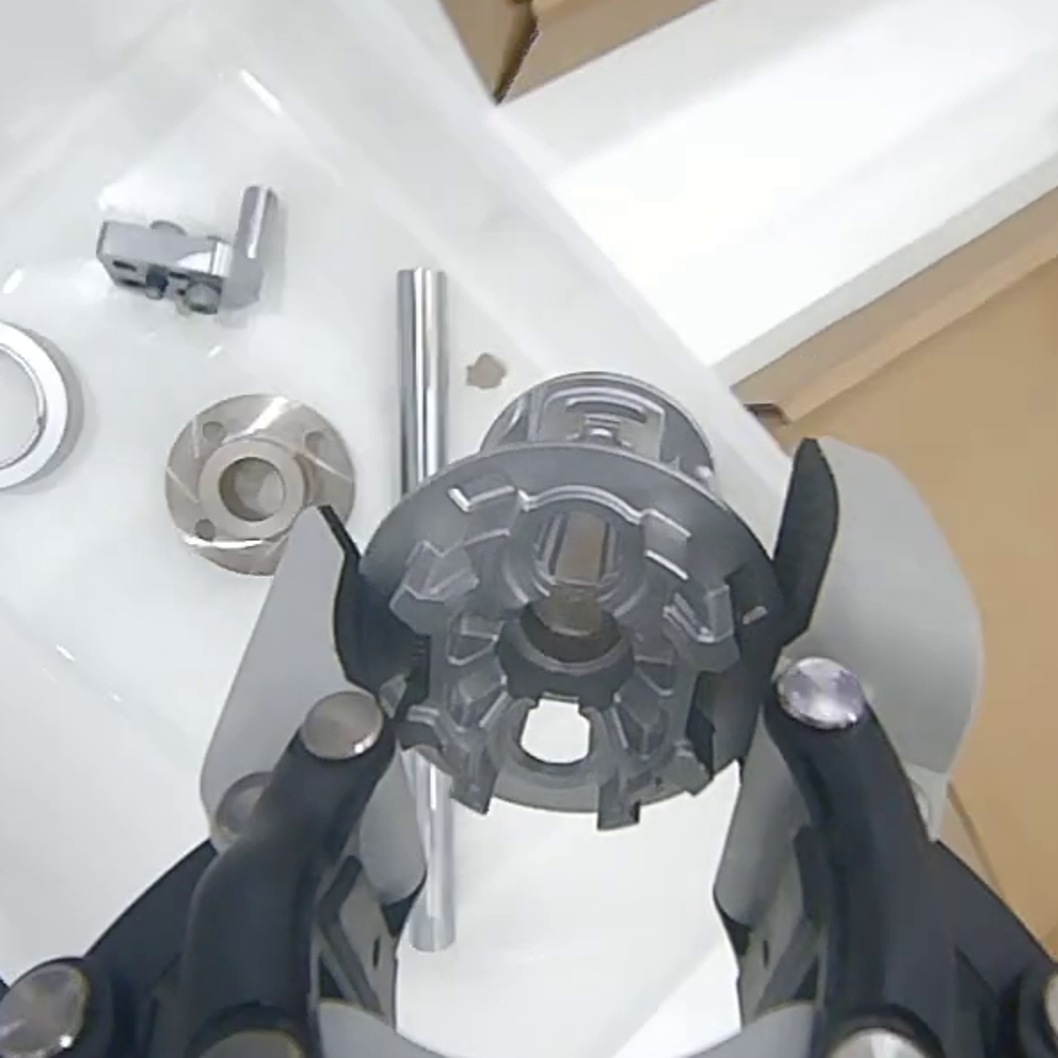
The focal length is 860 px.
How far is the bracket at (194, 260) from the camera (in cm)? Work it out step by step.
Physical span ≈ 4.7 cm
Edges: (112, 279), (271, 243)
Span in pixels = sqrt((271 - 112)^2 + (279 - 243)^2) = 163 px
Distance from the camera = focal length * physical span / span in pixels = 860 * 4.7 / 163 = 24.8 cm
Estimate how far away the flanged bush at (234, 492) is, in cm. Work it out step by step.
Physical span ≈ 5.5 cm
Edges: (182, 535), (326, 419)
Span in pixels = sqrt((326 - 182)^2 + (535 - 419)^2) = 185 px
Distance from the camera = focal length * physical span / span in pixels = 860 * 5.5 / 185 = 25.6 cm
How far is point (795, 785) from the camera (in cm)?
8.0
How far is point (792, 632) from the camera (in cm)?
10.2
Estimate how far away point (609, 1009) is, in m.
0.318
